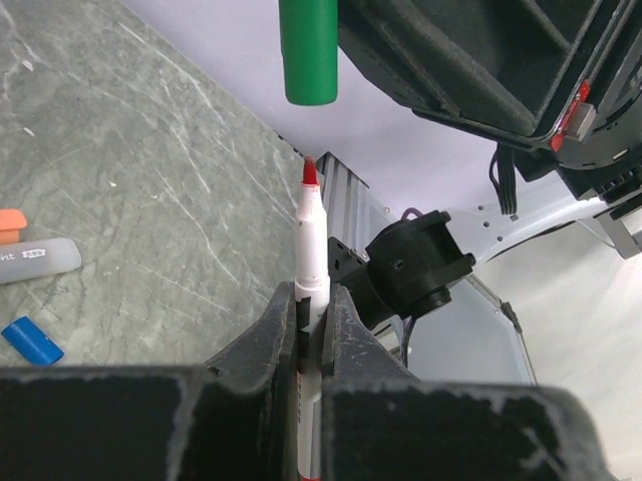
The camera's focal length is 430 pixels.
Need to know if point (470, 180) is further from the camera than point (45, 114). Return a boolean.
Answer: True
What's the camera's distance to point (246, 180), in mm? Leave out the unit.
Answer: 495
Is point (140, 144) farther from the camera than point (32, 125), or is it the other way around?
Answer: point (140, 144)
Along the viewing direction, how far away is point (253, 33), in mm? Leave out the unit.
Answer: 573
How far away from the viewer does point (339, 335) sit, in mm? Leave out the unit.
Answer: 97
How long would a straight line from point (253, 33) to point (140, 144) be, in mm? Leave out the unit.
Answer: 260
